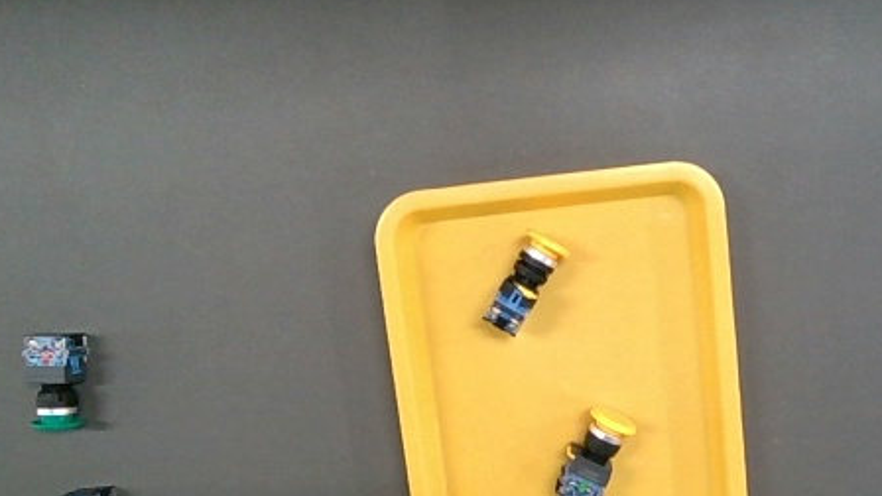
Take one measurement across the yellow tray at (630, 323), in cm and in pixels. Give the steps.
Physical size: about 26.4 cm
Edge pixels: (398, 402), (737, 367)
Size in pixels = sqrt((737 - 398)^2 + (402 - 367)^2) = 341 px
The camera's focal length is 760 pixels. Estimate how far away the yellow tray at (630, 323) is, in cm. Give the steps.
Distance from the camera = focal length * physical size / size in pixels = 760 * 26.4 / 341 = 58.8 cm
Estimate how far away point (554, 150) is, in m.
0.59
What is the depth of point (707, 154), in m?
0.59
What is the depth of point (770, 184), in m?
0.59
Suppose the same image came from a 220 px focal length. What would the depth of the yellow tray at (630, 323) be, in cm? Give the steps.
Distance from the camera = focal length * physical size / size in pixels = 220 * 26.4 / 341 = 17.0 cm
